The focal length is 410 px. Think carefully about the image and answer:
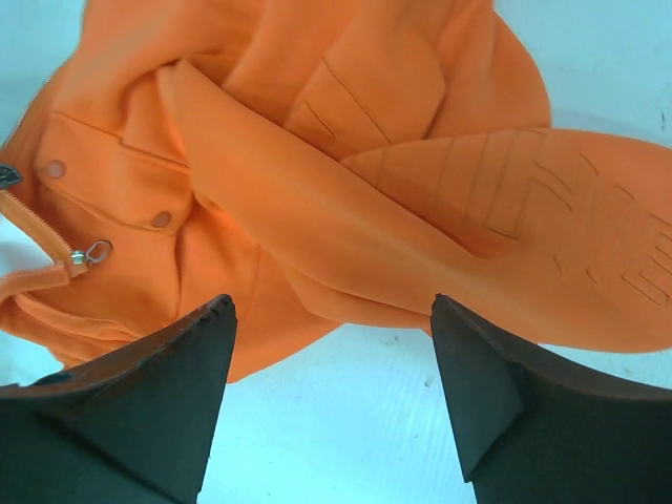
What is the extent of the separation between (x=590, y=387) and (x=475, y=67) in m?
0.23

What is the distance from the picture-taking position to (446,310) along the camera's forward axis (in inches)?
5.16

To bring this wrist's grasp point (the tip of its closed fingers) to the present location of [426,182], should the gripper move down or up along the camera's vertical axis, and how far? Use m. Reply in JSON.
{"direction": "up", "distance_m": 0.062}

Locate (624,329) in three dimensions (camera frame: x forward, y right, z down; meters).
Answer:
(0.238, 0.168, 0.044)

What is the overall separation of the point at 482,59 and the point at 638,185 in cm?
11.7

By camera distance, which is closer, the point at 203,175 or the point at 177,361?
the point at 177,361

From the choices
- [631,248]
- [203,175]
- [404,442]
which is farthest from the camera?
[404,442]

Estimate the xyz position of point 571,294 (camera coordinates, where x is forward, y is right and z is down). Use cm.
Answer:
(23.8, 13.7, 2.3)

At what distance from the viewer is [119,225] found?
362 millimetres

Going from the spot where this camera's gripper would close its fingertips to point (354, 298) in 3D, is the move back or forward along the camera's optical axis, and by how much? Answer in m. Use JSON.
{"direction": "forward", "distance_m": 0.123}

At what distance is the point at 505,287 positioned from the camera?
236 millimetres

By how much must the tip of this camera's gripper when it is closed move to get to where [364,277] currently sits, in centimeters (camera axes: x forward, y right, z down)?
(11.3, 1.9, -0.3)

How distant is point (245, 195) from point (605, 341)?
0.24m

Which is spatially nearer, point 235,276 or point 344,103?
point 344,103

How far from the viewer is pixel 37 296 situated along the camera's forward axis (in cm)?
35.5

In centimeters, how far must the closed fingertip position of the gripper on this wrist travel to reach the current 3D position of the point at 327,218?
11.3

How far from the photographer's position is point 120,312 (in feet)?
1.19

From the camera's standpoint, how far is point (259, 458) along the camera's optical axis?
370 millimetres

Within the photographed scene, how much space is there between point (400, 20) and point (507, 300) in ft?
0.56

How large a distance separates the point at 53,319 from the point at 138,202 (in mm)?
126

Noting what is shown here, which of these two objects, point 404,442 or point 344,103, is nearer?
point 344,103

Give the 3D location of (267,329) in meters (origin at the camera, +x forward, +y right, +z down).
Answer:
(0.334, -0.058, 0.061)

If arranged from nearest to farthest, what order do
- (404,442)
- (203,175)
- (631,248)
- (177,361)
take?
(177,361) < (631,248) < (203,175) < (404,442)

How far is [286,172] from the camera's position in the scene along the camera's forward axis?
25.3 cm

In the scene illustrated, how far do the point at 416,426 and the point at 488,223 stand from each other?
0.592ft

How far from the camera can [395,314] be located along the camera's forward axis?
269 mm

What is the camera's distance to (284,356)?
334 mm
